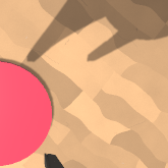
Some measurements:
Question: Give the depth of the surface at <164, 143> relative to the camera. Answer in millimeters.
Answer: around 227 millimeters

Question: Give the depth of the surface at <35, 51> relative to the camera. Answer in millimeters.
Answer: around 165 millimeters

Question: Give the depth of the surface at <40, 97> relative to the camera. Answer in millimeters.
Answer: around 173 millimeters

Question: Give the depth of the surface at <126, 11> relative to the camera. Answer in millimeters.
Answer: around 178 millimeters

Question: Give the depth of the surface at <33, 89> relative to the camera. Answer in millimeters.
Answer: around 169 millimeters

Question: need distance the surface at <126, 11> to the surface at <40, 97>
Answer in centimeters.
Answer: around 9.4 centimeters

